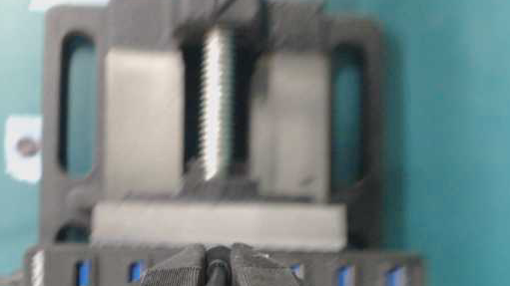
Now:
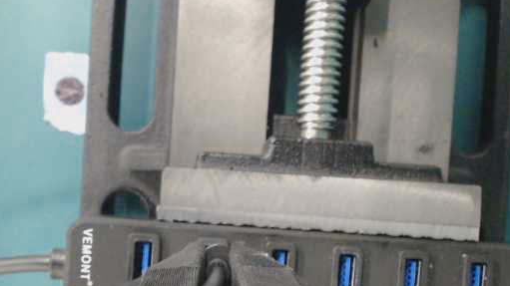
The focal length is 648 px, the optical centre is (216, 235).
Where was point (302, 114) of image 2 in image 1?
[203, 155]
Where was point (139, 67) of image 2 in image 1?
[82, 125]
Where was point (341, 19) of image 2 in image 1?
[234, 82]
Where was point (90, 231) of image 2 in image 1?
[38, 256]
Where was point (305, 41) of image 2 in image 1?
[202, 99]
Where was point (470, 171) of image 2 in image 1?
[348, 198]
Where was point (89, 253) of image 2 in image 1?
[37, 274]
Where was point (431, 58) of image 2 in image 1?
[308, 111]
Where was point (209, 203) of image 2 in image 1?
[132, 230]
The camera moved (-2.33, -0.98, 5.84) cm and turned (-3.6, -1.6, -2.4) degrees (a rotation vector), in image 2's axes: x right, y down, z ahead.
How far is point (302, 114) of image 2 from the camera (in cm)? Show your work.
Same point in image 1: (203, 155)
Lens distortion: small
With the camera's turn undone = (203, 155) rotated by (3.6, 1.6, 2.4) degrees = (225, 113)
Parallax in x = 225 - 302 = -77 px
Pixels from centre = 225 - 216 = 9 px
Depth = (focal length * move right - pixels from centre * move ahead) / parallax = (648 * (-2.33) - 9 * 5.84) / (-77) = (-1509.84 - 52.56) / (-77) = -1562.4 / (-77) = 20.3 cm
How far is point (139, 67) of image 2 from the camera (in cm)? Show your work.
Same point in image 1: (82, 125)
Lens distortion: small
With the camera's turn undone = (82, 125) rotated by (3.6, 1.6, 2.4) degrees = (105, 78)
Parallax in x = 105 - 139 = -34 px
Pixels from centre = 105 - 216 = -111 px
Depth = (focal length * move right - pixels from centre * move ahead) / parallax = (648 * (-2.33) - (-111) * 5.84) / (-34) = (-1509.84 - (-648.24)) / (-34) = -861.6 / (-34) = 25.3 cm
